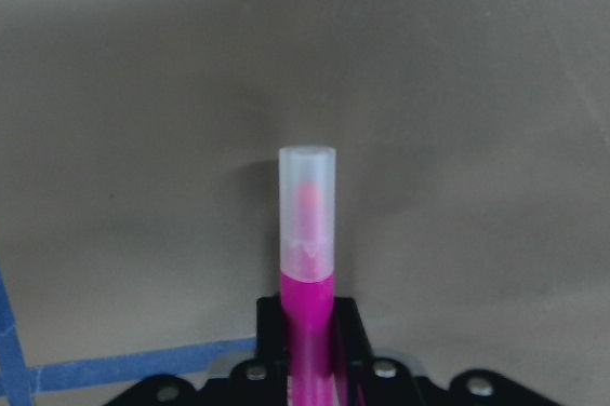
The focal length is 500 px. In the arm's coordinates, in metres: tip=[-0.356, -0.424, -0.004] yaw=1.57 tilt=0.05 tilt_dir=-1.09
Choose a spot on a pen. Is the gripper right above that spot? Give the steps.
Pen: pixel (305, 167)
Where the gripper would land: (305, 328)
Gap right in the picture ≈ 0.000 m
Gap up in the picture ≈ 0.055 m
Picture right, in the arm's axes = (cos(yaw), sin(yaw)) = (cos(1.57), sin(1.57)) = (0.001, 1.000)
Picture up, in the arm's axes = (-sin(yaw), cos(yaw)) = (-1.000, 0.001)
Move = gap right · picture right + gap up · picture up = 0.000 · (0.001, 1.000) + 0.055 · (-1.000, 0.001) = (-0.055, 0.000) m
New position = tip + move = (-0.356, -0.424) + (-0.055, 0.000) = (-0.411, -0.424) m
Length of the move = √((-0.055)² + 0.000²) = 0.055 m
Lined up (within 0.02 m)? 0.055 ≥ 0.02, so no
